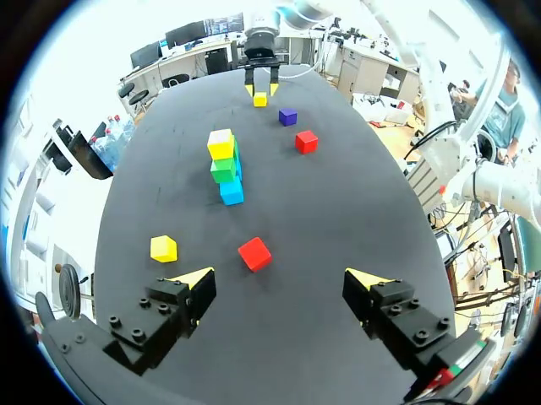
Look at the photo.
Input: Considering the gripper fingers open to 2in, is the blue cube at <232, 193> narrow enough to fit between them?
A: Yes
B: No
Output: A
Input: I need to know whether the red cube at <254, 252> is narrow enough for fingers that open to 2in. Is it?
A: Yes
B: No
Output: A
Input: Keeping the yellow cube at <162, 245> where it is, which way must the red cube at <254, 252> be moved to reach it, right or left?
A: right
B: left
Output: B
